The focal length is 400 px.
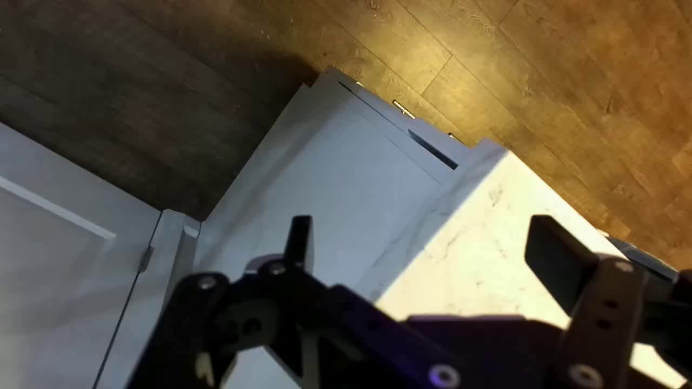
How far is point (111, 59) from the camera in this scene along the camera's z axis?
1037mm

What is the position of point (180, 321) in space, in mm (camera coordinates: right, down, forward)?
(-39, 30, 93)

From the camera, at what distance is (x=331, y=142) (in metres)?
0.709

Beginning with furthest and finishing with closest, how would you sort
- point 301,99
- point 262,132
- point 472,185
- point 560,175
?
1. point 560,175
2. point 262,132
3. point 301,99
4. point 472,185

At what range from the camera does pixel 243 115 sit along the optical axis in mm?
1178

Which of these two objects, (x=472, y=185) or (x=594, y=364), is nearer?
(x=594, y=364)

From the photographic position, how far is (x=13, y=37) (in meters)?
0.969

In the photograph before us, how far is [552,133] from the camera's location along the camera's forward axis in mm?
1553

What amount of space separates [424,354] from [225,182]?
4.047 feet

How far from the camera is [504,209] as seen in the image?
1.138ft

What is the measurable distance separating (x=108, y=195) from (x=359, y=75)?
2.667 ft

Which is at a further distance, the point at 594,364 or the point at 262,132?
the point at 262,132

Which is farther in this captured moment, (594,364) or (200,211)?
(200,211)

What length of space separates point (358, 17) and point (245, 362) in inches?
41.22

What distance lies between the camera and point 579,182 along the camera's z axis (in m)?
1.688

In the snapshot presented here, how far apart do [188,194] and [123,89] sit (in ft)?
1.108

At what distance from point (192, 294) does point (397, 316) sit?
0.929 feet

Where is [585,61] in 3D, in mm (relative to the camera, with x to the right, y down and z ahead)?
(877, -496, 1466)

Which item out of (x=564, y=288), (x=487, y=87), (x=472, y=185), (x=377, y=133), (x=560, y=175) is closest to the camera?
(x=564, y=288)

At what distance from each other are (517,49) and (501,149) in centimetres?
123.1

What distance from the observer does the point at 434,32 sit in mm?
1286

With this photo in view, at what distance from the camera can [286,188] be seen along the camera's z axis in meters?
0.760

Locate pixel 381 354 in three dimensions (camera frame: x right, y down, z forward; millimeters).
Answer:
(6, 30, 74)
